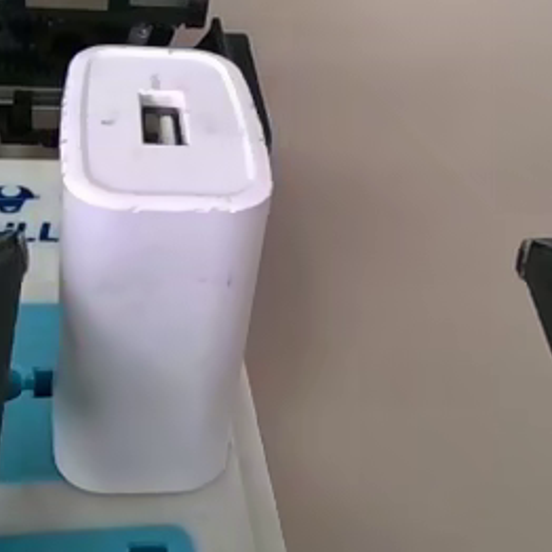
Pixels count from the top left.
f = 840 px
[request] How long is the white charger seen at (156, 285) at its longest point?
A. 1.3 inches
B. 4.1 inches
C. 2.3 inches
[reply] C
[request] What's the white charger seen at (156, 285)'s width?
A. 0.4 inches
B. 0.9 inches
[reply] B
